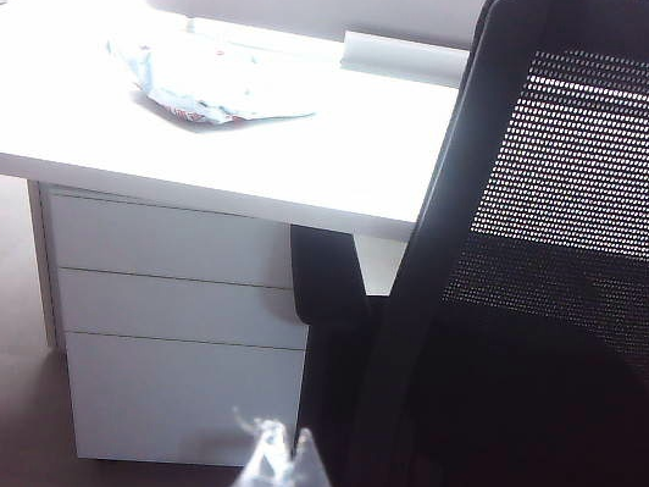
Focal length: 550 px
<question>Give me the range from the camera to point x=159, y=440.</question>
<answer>39.7 in</answer>
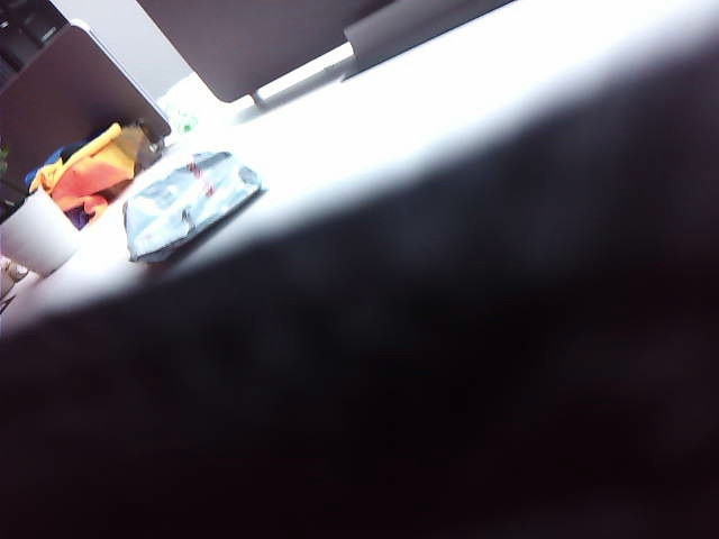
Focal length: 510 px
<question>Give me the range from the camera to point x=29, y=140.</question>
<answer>58.5 in</answer>
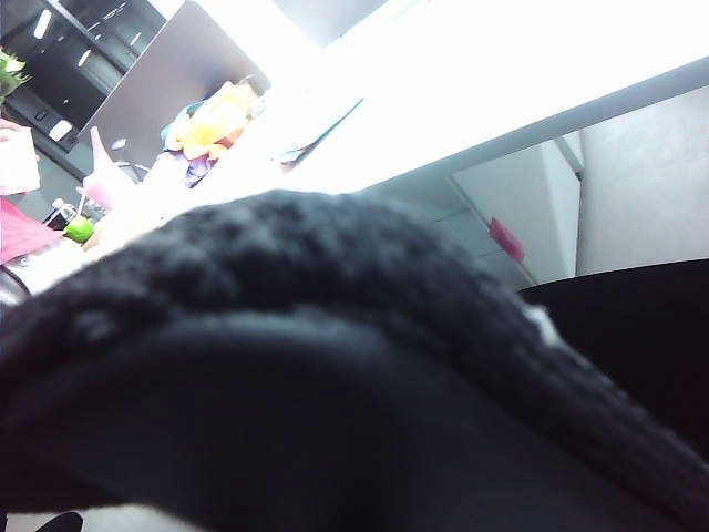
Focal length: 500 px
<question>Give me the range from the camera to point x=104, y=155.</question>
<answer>69.0 in</answer>
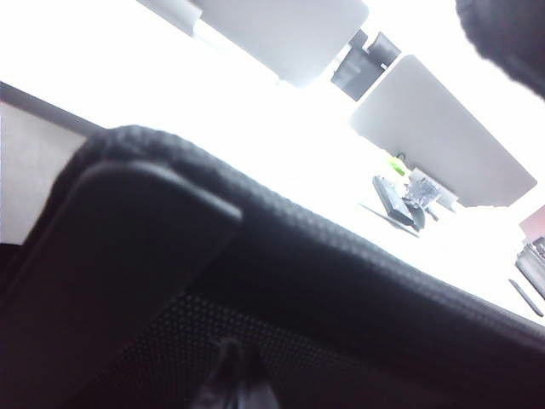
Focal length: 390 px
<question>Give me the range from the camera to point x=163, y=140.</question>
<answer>3.3 in</answer>
